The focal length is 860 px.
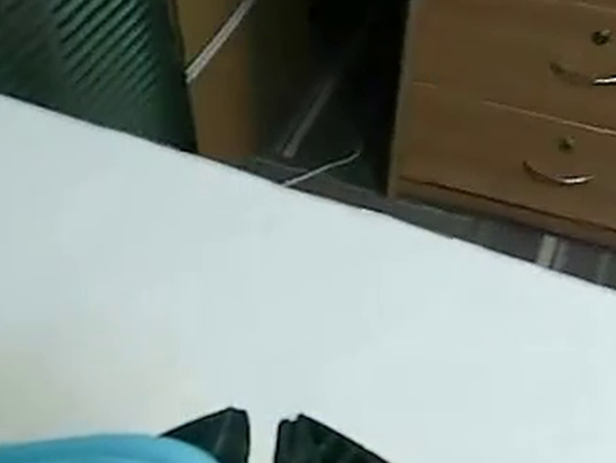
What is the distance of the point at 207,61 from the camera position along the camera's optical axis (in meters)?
1.528

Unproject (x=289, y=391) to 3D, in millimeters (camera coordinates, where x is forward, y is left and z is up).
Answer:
(414, 9, -78)

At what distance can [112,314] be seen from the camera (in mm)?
448

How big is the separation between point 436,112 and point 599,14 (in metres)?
0.326

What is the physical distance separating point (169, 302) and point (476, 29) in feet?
3.493

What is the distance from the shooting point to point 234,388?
417 mm

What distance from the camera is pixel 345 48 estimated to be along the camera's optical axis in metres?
2.028

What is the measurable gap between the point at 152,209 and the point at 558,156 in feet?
3.780

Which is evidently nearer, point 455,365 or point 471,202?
point 455,365

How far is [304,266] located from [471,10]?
3.328 ft

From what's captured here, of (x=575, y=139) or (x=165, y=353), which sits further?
(x=575, y=139)

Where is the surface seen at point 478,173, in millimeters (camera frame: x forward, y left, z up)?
(1603, -315, 106)

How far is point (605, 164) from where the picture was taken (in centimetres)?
149.3

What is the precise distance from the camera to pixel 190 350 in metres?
0.432

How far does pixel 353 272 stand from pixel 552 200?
1202 millimetres

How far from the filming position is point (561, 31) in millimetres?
1347

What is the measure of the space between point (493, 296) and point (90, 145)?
261 millimetres

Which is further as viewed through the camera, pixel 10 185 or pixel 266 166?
pixel 266 166

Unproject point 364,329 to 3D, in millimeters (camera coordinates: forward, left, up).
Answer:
(438, -29, -50)

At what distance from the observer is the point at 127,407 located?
0.412m

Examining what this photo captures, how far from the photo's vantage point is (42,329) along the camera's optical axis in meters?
0.443
